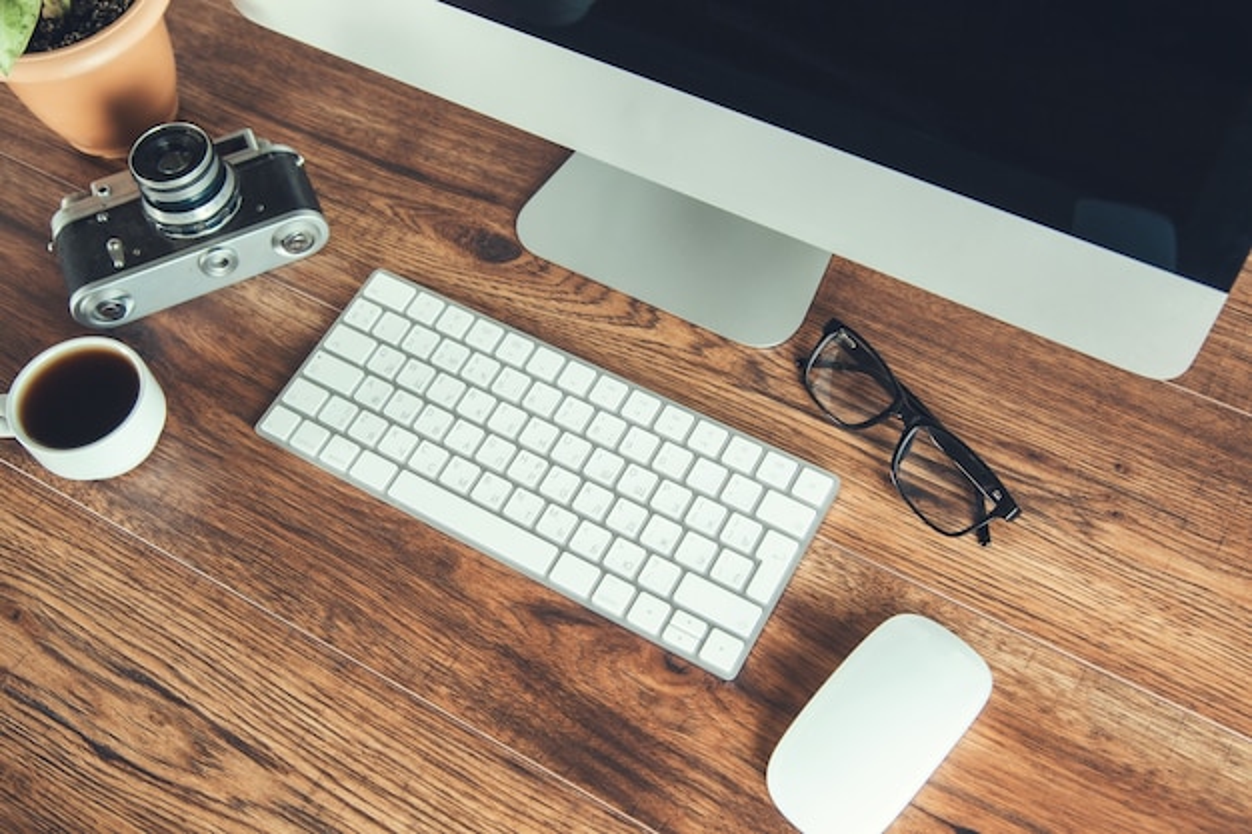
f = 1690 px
The camera lens @ (183, 181) is approximately 46mm in width.
Of the white wireless keyboard @ (557, 469) and the vintage film camera @ (183, 223), the object with the longer maximum extent is the white wireless keyboard.
End to end, the black eyeglasses @ (921, 443) spans about 133mm.
